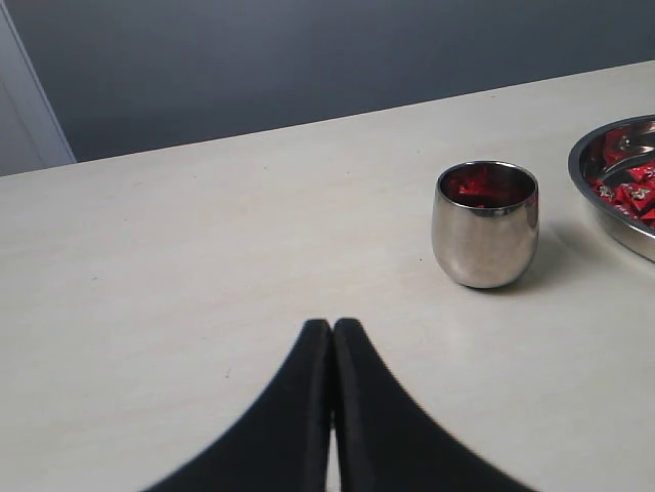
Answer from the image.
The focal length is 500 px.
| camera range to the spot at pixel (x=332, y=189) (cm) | 55.6 |
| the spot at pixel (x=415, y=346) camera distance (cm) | 35.4 |
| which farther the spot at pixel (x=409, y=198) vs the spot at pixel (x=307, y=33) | spot at pixel (x=307, y=33) |
